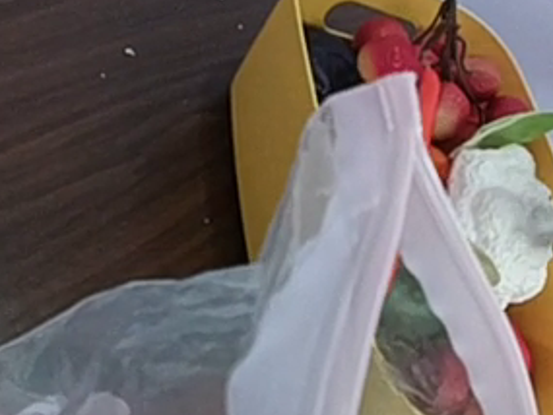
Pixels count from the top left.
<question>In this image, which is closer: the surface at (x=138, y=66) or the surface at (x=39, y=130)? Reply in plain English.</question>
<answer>Between the surface at (x=138, y=66) and the surface at (x=39, y=130), the one closer to the camera is the surface at (x=39, y=130).</answer>
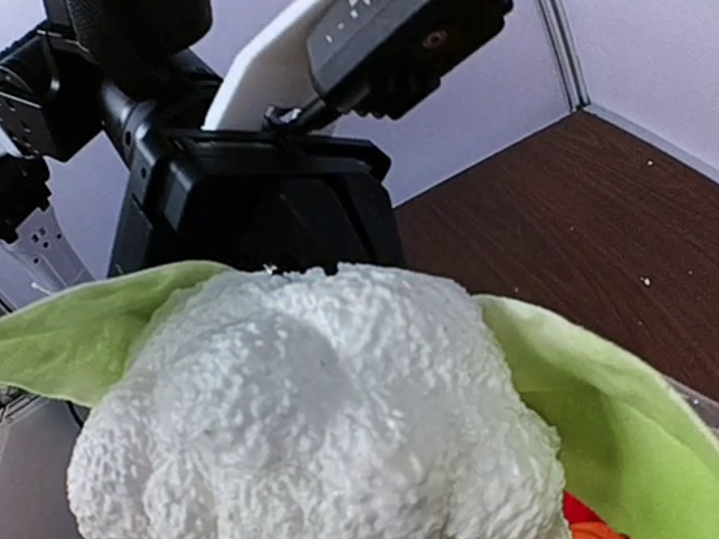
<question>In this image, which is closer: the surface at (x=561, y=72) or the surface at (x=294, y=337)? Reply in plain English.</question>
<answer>Between the surface at (x=561, y=72) and the surface at (x=294, y=337), the one closer to the camera is the surface at (x=294, y=337).</answer>
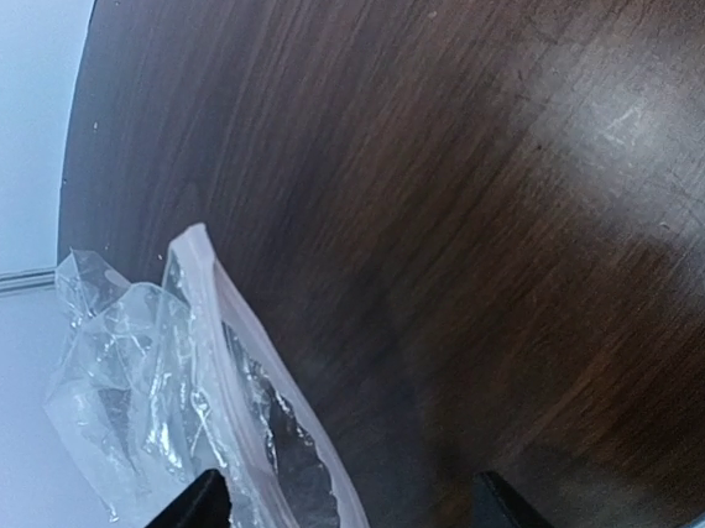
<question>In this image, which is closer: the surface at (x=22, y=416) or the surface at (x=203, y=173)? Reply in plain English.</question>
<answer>Between the surface at (x=22, y=416) and the surface at (x=203, y=173), the one closer to the camera is the surface at (x=203, y=173).</answer>
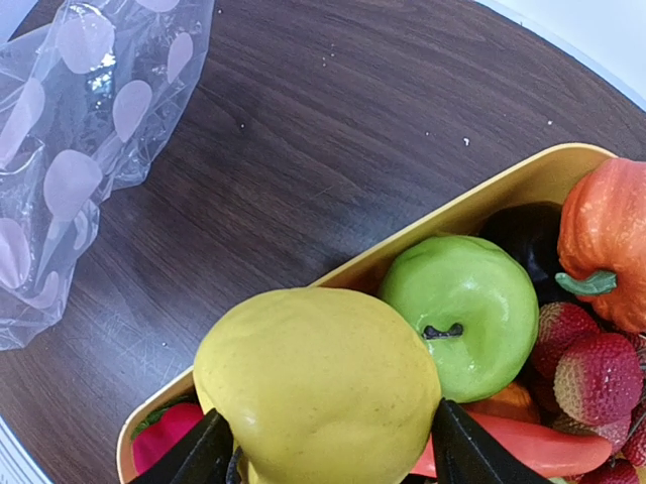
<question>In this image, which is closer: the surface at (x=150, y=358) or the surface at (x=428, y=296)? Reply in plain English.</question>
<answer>Between the surface at (x=150, y=358) and the surface at (x=428, y=296), the one closer to the camera is the surface at (x=428, y=296).</answer>
